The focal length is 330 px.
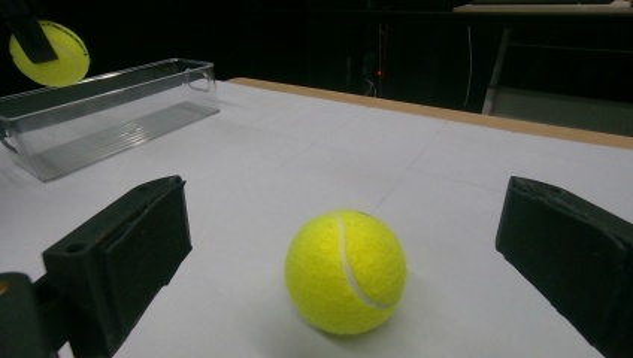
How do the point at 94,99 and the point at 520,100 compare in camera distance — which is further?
the point at 520,100

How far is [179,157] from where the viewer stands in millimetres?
378

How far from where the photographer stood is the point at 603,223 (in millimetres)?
64

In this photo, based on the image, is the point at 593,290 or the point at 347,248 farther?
the point at 347,248

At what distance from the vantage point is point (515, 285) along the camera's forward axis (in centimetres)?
20.6

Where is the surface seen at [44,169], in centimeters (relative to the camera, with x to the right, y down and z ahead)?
(-28.4, -1.0, 33.6)

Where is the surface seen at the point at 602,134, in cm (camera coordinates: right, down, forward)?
(36.3, -5.6, 40.9)

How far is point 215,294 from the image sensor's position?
20.9 centimetres

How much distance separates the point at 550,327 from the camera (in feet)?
0.594

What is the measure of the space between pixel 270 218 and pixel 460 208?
0.531ft

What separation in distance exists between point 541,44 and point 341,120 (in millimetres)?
1301

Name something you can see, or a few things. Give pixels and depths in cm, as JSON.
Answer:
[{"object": "ball", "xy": [64, 67], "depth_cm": 34.2}]

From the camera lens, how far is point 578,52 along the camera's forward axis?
1.247 meters

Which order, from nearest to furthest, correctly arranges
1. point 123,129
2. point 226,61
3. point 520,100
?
point 123,129
point 226,61
point 520,100

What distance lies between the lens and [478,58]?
4.751 feet

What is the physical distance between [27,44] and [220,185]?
0.741ft

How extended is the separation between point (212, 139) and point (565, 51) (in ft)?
4.819

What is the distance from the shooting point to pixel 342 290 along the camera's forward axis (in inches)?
5.88
